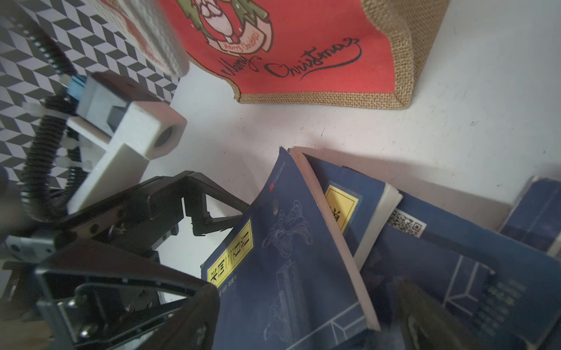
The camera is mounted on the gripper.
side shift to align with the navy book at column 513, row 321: 84 mm right
